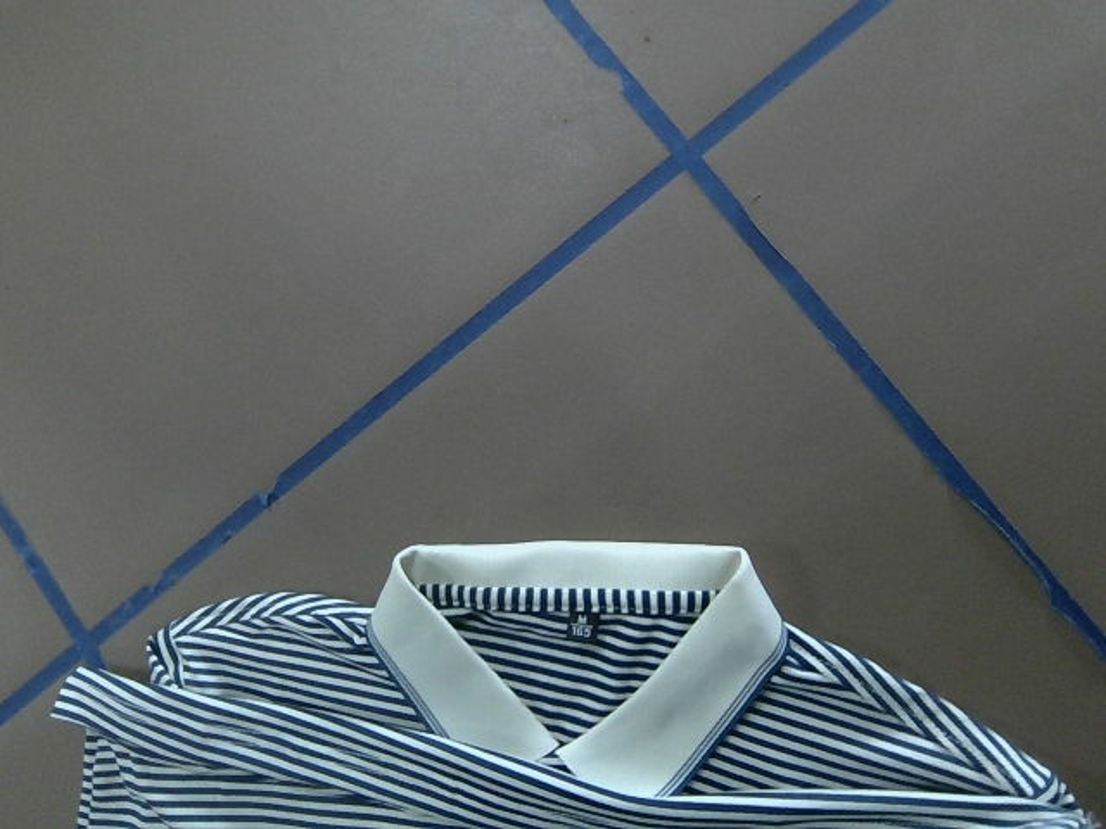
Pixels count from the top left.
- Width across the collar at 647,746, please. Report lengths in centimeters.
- 9.4 cm
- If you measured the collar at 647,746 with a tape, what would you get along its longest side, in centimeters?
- 16.3 cm
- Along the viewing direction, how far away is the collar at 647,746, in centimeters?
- 32.8 cm
